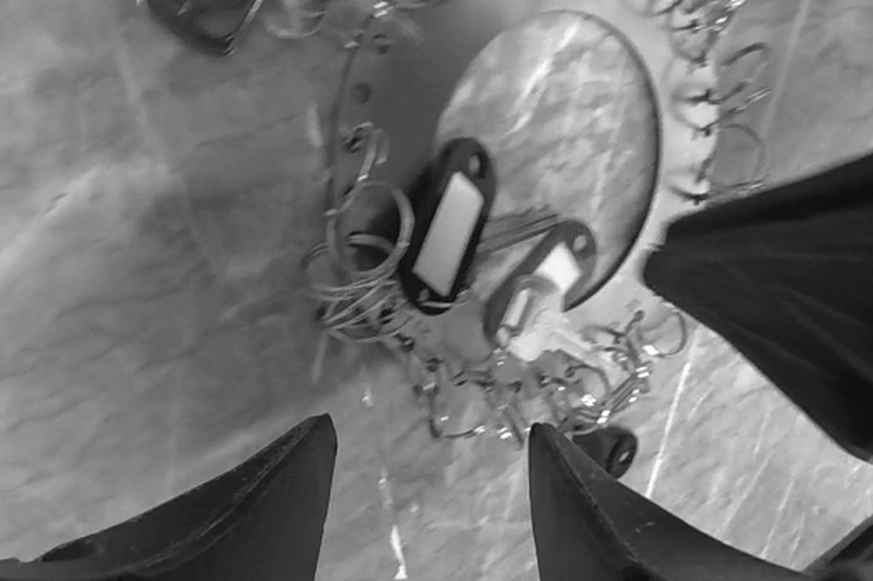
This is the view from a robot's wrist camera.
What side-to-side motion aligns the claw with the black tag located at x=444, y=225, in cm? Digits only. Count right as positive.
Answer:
+0.3
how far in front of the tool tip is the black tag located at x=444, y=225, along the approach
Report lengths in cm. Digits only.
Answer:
4.9
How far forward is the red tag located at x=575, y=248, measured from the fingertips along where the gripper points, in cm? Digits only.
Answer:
7.5
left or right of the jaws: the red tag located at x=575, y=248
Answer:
right
